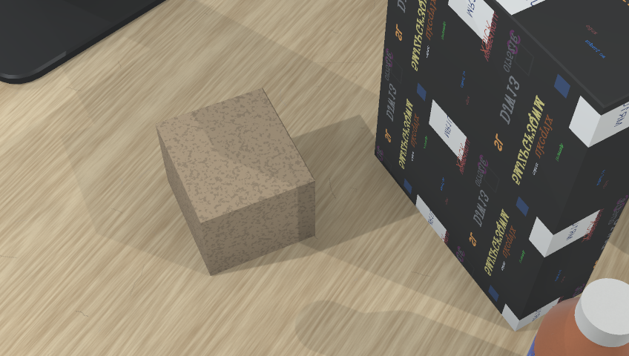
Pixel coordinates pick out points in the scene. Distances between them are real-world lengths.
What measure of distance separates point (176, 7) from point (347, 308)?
307mm

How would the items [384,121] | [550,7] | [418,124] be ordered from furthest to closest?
1. [384,121]
2. [418,124]
3. [550,7]

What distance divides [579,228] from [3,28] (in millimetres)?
469

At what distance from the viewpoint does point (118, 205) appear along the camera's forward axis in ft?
2.010

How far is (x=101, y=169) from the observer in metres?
0.631

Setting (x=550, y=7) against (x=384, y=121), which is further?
(x=384, y=121)

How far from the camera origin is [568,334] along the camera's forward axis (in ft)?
1.428

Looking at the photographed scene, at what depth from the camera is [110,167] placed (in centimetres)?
63.2

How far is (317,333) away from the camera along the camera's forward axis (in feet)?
1.821

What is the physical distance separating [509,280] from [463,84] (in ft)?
0.420

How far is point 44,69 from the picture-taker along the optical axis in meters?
0.679

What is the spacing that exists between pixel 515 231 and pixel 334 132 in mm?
191

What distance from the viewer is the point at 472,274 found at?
22.67 inches

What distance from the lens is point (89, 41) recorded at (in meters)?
0.695

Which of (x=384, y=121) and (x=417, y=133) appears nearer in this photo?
(x=417, y=133)

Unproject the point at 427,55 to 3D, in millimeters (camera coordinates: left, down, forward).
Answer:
(-64, -70, 505)

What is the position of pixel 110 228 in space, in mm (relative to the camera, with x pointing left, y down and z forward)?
(138, 34, 601)

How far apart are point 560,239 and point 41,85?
408 millimetres

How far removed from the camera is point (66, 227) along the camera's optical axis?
1.974ft

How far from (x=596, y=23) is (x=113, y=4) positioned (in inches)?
16.78

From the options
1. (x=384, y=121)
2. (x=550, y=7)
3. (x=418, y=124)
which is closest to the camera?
(x=550, y=7)

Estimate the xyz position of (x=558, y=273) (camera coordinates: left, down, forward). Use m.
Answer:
(-0.142, 0.055, 0.517)
